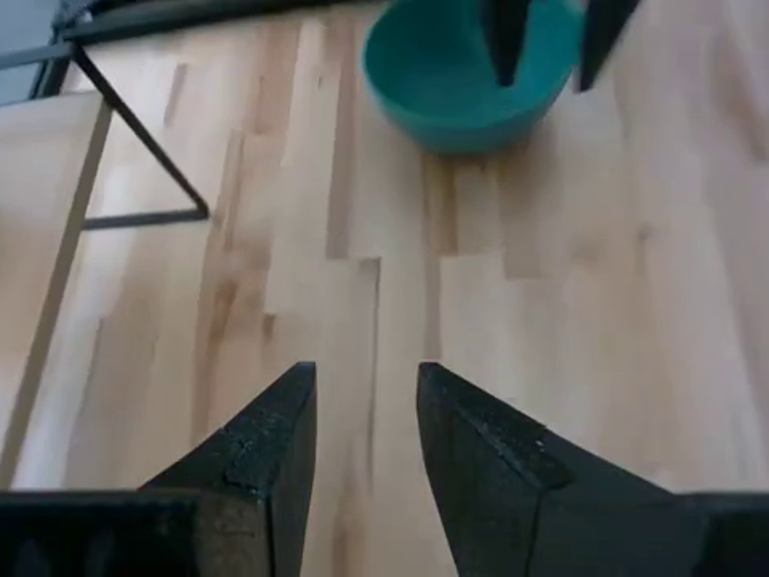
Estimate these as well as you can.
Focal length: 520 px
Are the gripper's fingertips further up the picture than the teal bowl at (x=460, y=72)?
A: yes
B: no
B
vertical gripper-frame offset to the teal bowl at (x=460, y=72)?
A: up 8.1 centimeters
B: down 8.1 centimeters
A
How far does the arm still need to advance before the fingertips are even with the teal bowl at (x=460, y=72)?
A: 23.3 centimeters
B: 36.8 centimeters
B
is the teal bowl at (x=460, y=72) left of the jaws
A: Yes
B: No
B
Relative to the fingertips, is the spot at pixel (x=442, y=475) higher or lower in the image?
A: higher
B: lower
B
